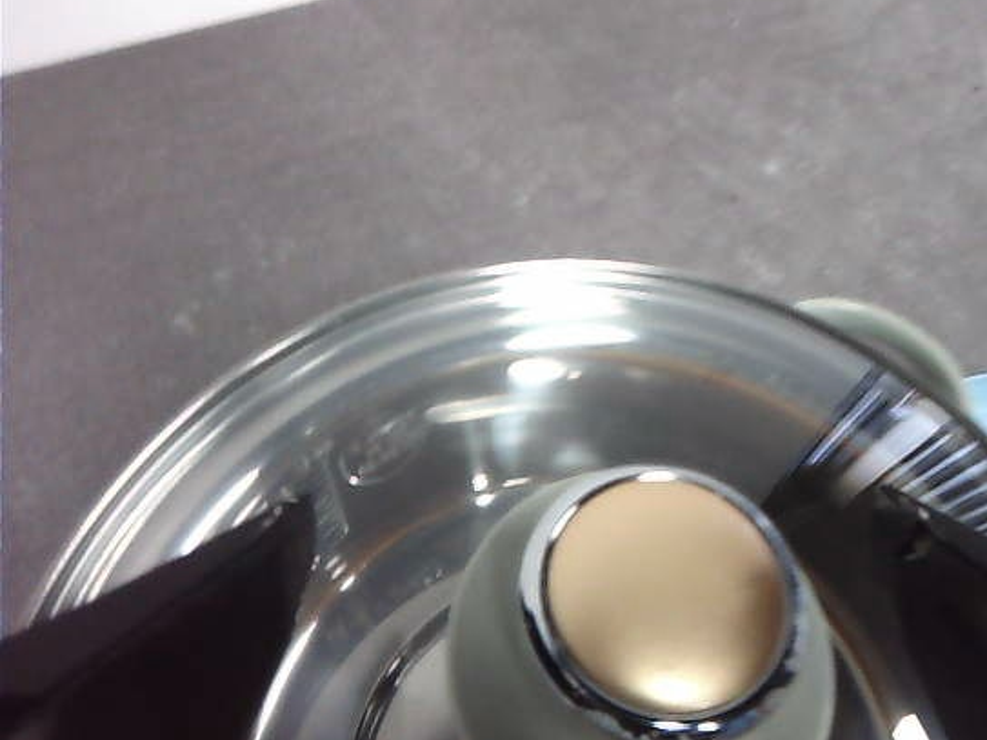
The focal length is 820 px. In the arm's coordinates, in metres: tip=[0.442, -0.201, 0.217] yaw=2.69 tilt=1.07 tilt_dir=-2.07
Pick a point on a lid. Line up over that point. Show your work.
Lid: pixel (446, 395)
Going straight down, the gripper lands at: (591, 540)
Offset right in the image ≈ -0.037 m
Offset up in the image ≈ 0.073 m
Image right, in the arm's axes = (cos(yaw), sin(yaw)) = (cos(2.69), sin(2.69)) = (-0.900, 0.436)
Image up, in the arm's axes = (-sin(yaw), cos(yaw)) = (-0.436, -0.900)
Move = offset right × image right + offset up × image up = -0.037 × (-0.900, 0.436) + 0.073 × (-0.436, -0.900) = (0.001, -0.082) m
Target = tip + move = (0.442, -0.201) + (0.001, -0.082) = (0.443, -0.283) m
Length of the move = √(0.001² + (-0.082)²) = 0.082 m
Lined up before the move (within 0.02 m)? 0.082 ≥ 0.02, so no
